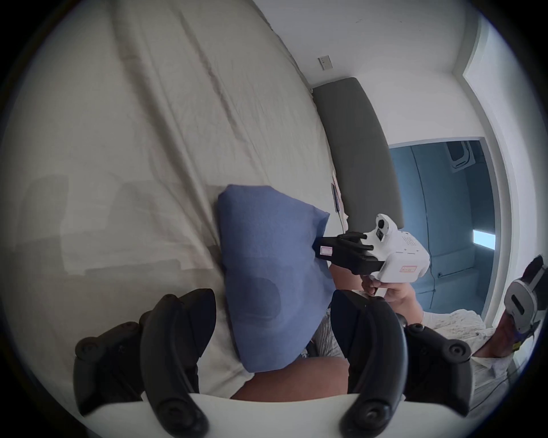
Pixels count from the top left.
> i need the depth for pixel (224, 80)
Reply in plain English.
It's about 14.4 cm away.
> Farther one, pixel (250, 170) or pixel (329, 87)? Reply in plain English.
Pixel (329, 87) is further away.
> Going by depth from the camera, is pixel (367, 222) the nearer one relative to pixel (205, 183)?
No.
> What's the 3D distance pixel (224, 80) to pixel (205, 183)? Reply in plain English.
It's about 14.6 cm.
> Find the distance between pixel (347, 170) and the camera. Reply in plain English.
I'd say 115.4 cm.
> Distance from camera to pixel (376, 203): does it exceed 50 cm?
Yes.
